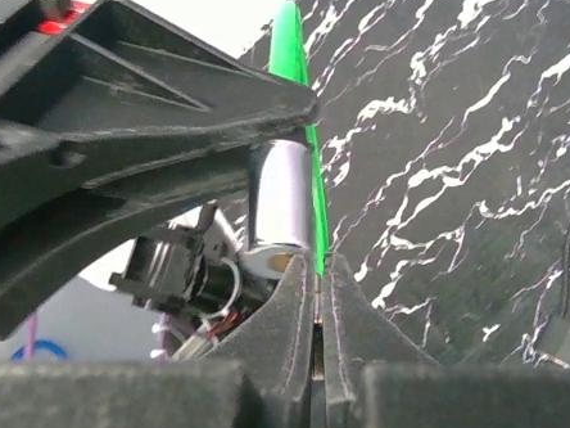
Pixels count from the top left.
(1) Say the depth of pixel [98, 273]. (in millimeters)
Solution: About 503 millimeters.
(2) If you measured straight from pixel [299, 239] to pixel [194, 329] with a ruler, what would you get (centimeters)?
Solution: About 48.9 centimeters.
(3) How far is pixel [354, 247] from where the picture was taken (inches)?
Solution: About 21.4 inches.
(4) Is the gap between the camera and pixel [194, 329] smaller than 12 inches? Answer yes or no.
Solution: No.
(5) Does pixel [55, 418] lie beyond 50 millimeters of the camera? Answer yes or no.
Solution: No.
